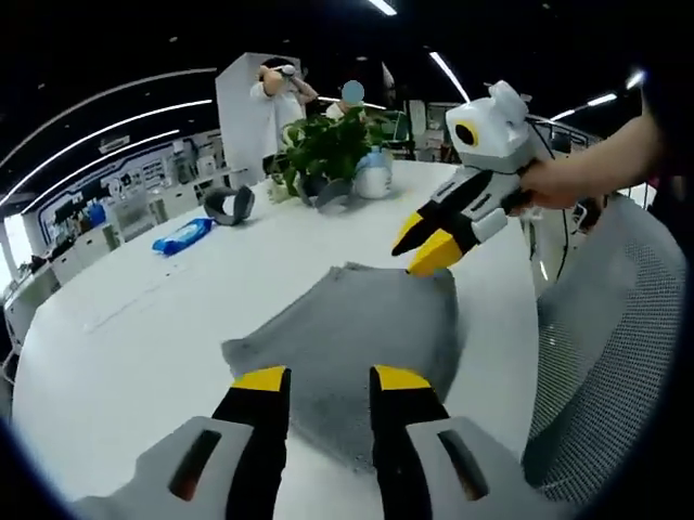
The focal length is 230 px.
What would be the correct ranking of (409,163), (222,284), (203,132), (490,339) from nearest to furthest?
(490,339) → (222,284) → (409,163) → (203,132)

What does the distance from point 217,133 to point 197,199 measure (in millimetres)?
3455

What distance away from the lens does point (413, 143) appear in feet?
5.649

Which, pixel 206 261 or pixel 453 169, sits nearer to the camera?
pixel 206 261

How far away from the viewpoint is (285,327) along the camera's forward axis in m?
0.215

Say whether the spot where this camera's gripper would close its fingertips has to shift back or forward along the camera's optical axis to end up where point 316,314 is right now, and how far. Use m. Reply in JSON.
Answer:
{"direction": "forward", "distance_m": 0.102}

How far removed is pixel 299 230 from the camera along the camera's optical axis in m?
0.494

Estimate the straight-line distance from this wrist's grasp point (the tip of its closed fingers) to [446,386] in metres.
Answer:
0.119

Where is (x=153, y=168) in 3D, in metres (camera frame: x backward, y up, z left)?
(-4.056, 2.439, 4.723)

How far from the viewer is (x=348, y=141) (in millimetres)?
565

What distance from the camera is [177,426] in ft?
0.426

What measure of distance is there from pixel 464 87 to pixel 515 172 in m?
5.690

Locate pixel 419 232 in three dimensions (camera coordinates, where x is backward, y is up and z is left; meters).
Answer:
(-0.216, 0.031, -0.080)

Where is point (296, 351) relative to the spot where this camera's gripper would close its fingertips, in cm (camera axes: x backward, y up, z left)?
(-6.4, -2.6, 3.4)

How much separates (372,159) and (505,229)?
40.3 centimetres

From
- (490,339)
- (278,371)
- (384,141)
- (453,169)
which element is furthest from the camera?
(453,169)

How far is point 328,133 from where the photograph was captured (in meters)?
0.553

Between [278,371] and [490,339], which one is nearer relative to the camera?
[278,371]

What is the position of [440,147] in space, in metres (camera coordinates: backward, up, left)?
(-5.616, 3.396, -3.014)

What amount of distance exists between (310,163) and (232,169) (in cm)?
292.4

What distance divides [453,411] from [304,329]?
15.6cm

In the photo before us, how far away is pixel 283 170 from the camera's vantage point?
654mm

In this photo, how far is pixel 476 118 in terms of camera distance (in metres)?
0.137

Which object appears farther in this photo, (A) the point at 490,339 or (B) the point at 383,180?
(B) the point at 383,180

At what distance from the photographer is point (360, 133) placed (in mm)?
595

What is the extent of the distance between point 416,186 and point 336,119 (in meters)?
0.376

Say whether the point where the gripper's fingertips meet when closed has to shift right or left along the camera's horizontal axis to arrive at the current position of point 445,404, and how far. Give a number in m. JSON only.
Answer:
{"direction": "right", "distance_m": 0.091}
